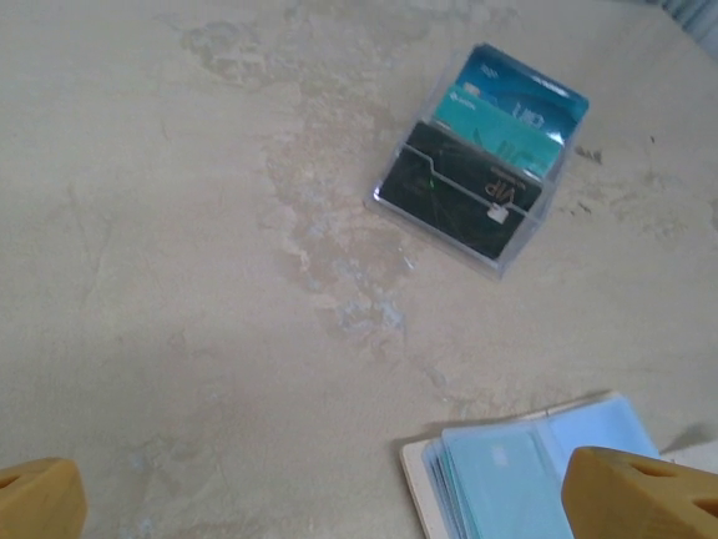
What horizontal-and-vertical displacement aligns the gripper with the teal credit card at (466,115), in centimeters? Round it. Format: JSON Use signs: + is left and up.
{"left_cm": -10, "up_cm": 4}
The teal credit card at (466,115): still ahead of the fingertips after they advance 40 cm in the direction they face? Format: JSON
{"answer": false}
